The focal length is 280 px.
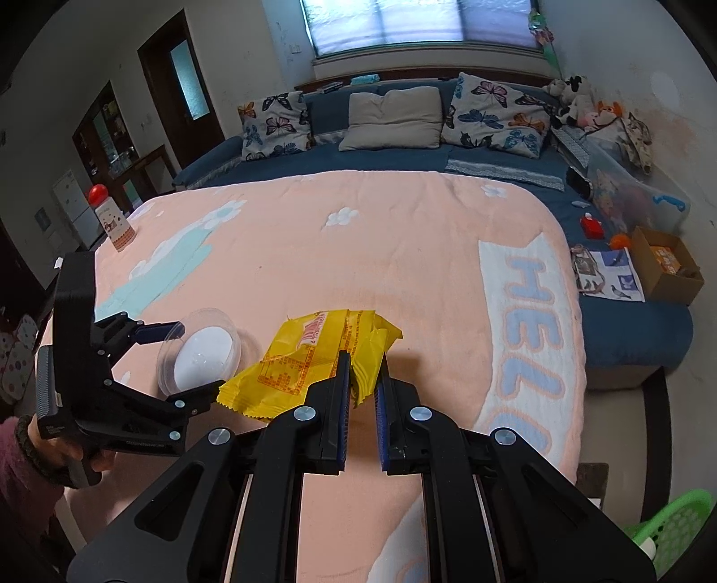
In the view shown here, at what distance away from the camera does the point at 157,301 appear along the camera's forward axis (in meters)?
0.327

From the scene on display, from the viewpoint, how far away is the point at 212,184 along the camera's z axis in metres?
1.621

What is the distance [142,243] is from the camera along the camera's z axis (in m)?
0.496

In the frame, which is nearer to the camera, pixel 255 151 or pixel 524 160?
pixel 524 160

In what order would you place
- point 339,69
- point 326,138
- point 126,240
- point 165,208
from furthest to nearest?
point 339,69 > point 326,138 > point 165,208 > point 126,240

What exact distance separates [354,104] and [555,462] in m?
1.869

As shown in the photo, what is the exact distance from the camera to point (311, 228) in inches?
14.06

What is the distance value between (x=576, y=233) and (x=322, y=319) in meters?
0.892

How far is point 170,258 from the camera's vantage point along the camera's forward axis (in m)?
0.403

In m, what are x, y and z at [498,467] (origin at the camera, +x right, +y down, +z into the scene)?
(0.033, 0.043, 0.051)

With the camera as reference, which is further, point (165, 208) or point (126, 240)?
point (165, 208)

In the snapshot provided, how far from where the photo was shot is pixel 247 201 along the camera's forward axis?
0.473 m

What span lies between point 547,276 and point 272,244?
0.329 m

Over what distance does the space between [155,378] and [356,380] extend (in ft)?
0.875

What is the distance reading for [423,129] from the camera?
1356mm

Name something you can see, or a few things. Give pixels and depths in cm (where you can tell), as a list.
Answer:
- blue sofa (403, 148): 138.9 cm
- basket (672, 525)
- bowl (201, 354): 22.2 cm
- red-capped bottle (112, 220)
- crumpled yellow snack wrapper (304, 358): 13.2 cm
- peach blanket (403, 250): 29.2 cm

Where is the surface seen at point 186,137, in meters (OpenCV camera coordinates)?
(-1.993, -1.723, 2.329)

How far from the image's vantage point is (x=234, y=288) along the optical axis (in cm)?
30.2
